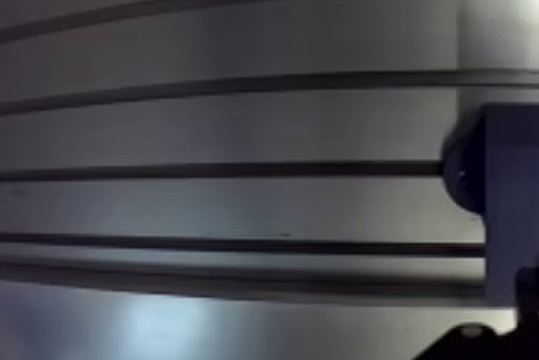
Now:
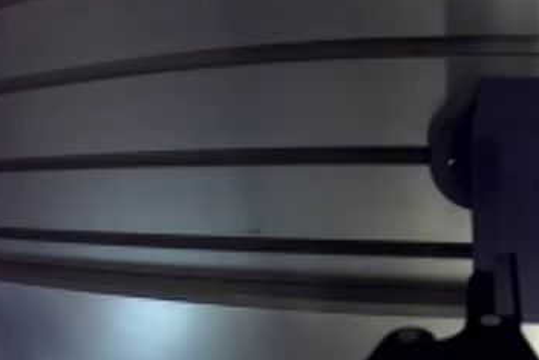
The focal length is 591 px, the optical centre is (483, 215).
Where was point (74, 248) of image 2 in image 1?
[109, 253]
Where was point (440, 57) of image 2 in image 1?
[451, 87]
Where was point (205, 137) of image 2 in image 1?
[245, 151]
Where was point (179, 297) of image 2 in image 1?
[211, 296]
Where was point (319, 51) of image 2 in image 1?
[347, 80]
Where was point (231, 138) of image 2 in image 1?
[268, 153]
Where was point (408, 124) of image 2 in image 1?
[422, 143]
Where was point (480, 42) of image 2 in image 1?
[482, 74]
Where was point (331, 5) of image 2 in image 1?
[360, 42]
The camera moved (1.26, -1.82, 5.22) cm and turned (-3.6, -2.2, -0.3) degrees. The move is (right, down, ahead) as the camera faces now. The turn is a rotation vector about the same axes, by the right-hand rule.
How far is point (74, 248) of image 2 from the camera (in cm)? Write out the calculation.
In image 1: (109, 253)
Lens distortion: too large to triangulate
Depth ≈ 30.3 cm
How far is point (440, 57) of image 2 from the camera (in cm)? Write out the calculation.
In image 1: (451, 87)
Lens distortion: small
Corrected for the turn = (451, 87) rotated by (3.6, 2.2, 0.3) degrees = (474, 48)
Disparity in x = 474 − 440 = 34 px
Pixels from centre = 474 − 483 = -9 px
Depth = (focal length × move right − pixels from centre × move ahead) / disparity = (591 × 1.26 − (-9) × 5.22) / 34 = (744.66 − (-46.98)) / 34 = 791.64 / 34 = 23.3 cm
